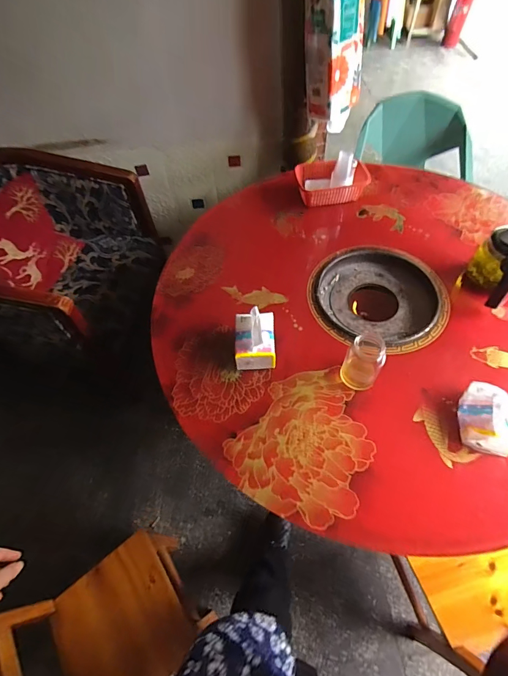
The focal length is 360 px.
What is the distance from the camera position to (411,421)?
30.30 inches

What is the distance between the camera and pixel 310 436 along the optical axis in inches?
30.07

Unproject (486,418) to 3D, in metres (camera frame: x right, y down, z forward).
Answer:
(0.457, 0.158, 0.713)

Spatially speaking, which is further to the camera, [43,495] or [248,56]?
[43,495]

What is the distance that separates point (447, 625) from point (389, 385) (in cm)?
58.8

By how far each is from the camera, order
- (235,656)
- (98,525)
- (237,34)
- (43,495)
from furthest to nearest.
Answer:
1. (43,495)
2. (98,525)
3. (237,34)
4. (235,656)

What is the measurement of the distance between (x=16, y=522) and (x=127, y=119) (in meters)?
1.609

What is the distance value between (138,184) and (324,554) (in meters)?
1.480

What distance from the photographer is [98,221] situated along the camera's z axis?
1.520 m

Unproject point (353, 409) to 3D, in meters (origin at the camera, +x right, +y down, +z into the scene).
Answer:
(0.216, 0.155, 0.791)

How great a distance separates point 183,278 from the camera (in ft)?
3.354

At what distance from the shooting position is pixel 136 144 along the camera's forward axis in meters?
1.496

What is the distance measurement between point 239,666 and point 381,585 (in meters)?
0.823

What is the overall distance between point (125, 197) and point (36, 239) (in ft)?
1.220

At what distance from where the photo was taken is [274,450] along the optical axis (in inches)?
29.51

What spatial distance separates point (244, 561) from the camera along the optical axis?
1230 millimetres

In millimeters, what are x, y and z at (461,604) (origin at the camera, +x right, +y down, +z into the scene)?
(498, 640, 872)

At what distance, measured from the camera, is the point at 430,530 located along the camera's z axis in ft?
2.171

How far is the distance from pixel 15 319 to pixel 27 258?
363 mm

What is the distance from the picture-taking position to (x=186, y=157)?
148.2cm

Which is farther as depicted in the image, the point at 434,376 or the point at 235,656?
the point at 434,376

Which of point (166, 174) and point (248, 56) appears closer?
point (248, 56)

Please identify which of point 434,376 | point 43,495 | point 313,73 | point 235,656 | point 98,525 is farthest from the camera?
point 43,495
